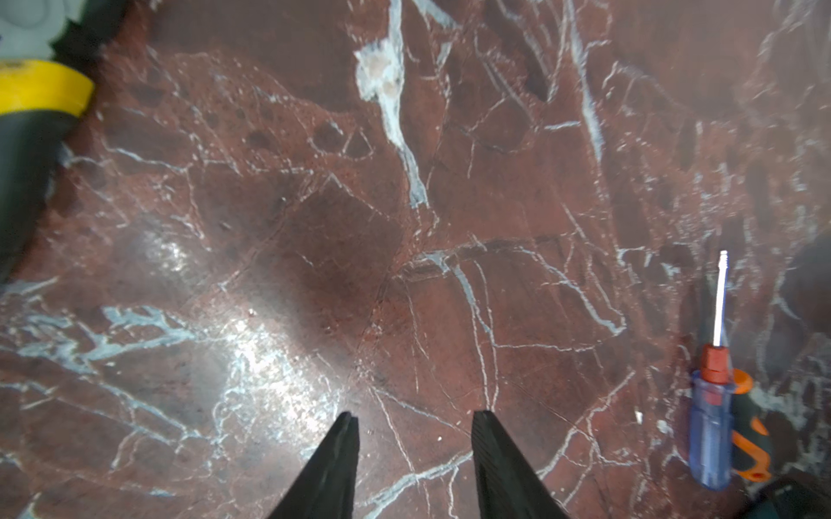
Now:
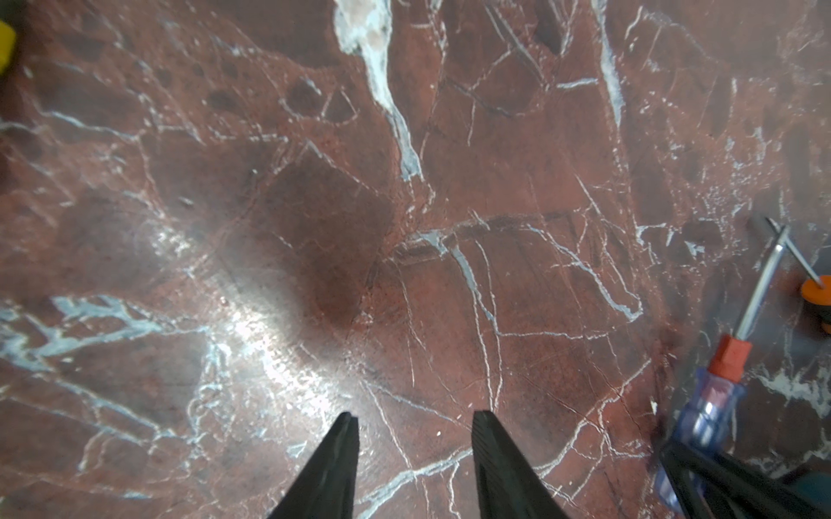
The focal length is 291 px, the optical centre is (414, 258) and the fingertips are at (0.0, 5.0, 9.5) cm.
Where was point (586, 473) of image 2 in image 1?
[577, 480]
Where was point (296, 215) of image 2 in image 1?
[317, 237]
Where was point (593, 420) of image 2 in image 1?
[582, 428]
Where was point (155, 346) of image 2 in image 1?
[188, 353]
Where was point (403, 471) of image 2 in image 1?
[406, 474]
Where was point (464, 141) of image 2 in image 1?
[464, 174]
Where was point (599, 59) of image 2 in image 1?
[581, 105]
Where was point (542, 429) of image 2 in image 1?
[535, 436]
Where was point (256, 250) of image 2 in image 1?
[281, 267]
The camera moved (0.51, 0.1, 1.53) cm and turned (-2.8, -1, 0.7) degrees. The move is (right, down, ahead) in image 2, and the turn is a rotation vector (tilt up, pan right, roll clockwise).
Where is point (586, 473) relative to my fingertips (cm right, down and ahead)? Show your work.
Same point in image 1: (577, 480)
Lens distortion: small
Without the rotation = (577, 480) rotated by (2.8, 1, -0.7) degrees = (580, 458)
Disparity in y = 458 - 473 = -15 px
Pixels from centre = 458 - 258 = 200 px
Depth = (focal length * move down - pixels from centre * move ahead) / disparity = (291 * 0.1 - 200 * 1.53) / (-15) = (29.1 - 306) / (-15) = -276.9 / (-15) = 18.5 cm
Right of the camera ≈ 11.0 cm
Down from the camera ≈ 12.8 cm
From the fingertips = (right, down, depth) - fingertips = (11.0, 12.8, 18.5) - (0.0, 5.0, 9.5) = (11.0, 7.8, 9.0) cm
Between the fingers? no
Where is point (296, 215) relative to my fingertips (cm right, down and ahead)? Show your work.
Same point in image 1: (317, 237)
Lens distortion: small
Without the rotation = (317, 237) rotated by (2.8, 1, -0.7) degrees = (322, 224)
Disparity in x = 322 - 296 = 26 px
Pixels from centre = 322 - 414 = -92 px
Depth = (focal length * move right - pixels from centre * move ahead) / disparity = (291 * 0.51 - (-92) * 1.53) / 26 = (148.41 - (-140.76)) / 26 = 289.17 / 26 = 11.1 cm
Right of the camera = (x - centre x) * depth / focal length = (296 - 414) * 11.1 / 291 = -4.5 cm
Down from the camera = (y - centre y) * depth / focal length = (215 - 258) * 11.1 / 291 = -1.6 cm
From the fingertips = (right, down, depth) - fingertips = (-4.5, -1.6, 11.1) - (0.0, 5.0, 9.5) = (-4.5, -6.6, 1.6) cm
Between the fingers? no
